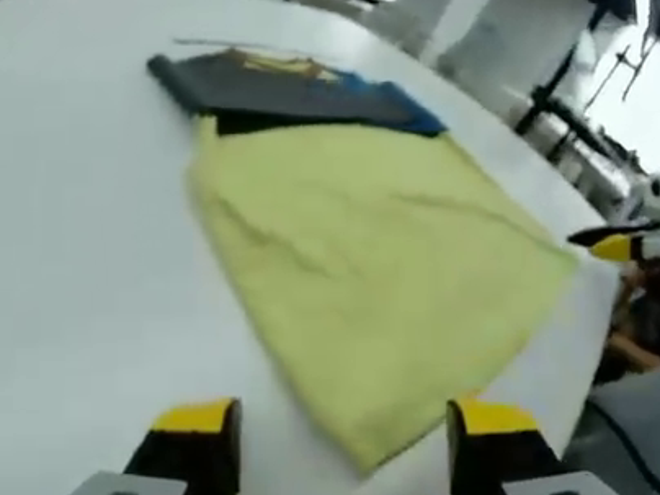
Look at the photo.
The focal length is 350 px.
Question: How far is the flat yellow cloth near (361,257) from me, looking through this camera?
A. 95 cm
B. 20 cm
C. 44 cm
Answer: B. 20 cm

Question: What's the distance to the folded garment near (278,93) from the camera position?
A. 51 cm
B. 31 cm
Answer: B. 31 cm

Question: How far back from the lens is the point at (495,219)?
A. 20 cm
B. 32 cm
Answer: B. 32 cm

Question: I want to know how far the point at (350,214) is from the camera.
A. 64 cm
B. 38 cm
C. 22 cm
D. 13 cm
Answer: C. 22 cm

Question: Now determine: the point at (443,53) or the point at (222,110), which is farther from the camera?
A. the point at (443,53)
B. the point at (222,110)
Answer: A. the point at (443,53)

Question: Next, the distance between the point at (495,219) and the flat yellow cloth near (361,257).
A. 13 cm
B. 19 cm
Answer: B. 19 cm

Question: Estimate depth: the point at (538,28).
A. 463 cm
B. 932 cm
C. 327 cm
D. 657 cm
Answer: C. 327 cm

